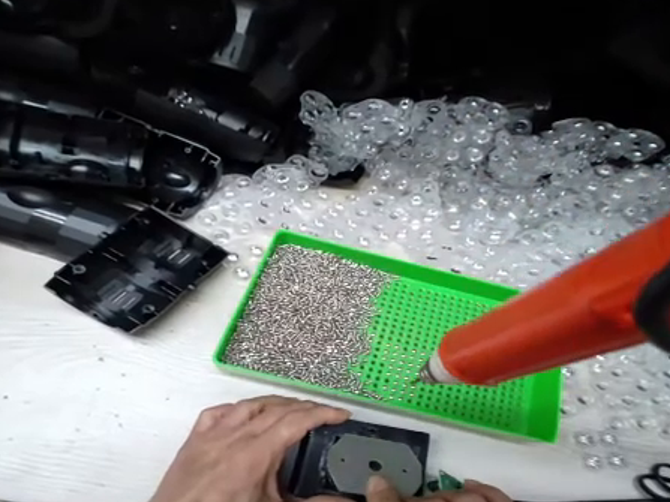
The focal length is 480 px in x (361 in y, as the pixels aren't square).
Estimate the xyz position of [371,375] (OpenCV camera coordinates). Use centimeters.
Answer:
(2.7, 12.3, 34.3)

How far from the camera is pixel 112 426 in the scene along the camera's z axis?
0.30 meters

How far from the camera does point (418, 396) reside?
0.34 m

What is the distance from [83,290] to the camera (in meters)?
0.34

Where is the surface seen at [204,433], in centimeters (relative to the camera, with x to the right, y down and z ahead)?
(-8.3, 15.4, 28.4)

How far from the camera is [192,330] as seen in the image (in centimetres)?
35.4

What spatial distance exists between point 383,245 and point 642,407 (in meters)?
0.27

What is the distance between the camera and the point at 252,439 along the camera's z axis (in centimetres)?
26.3

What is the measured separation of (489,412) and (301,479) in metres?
0.16

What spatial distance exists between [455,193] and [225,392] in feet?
1.00

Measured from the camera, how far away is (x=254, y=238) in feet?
1.34

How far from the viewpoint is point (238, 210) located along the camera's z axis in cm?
40.3

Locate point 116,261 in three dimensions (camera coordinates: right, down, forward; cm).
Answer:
(-16.4, 1.1, 35.0)

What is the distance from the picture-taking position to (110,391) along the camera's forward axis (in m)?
0.31

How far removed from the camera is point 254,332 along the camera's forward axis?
33.7 centimetres
